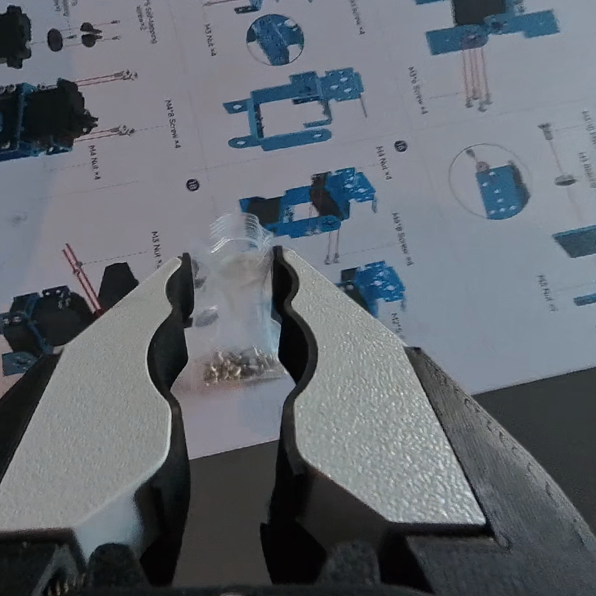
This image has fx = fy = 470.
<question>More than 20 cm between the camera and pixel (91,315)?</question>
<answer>no</answer>
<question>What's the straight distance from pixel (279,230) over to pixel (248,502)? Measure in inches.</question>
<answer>3.9 in</answer>
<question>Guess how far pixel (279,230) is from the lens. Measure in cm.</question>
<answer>18.0 cm</answer>
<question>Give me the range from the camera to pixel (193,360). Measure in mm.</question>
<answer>162 mm</answer>
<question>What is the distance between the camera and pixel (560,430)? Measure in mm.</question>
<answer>179 mm</answer>
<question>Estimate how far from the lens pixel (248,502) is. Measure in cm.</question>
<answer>15.7 cm</answer>
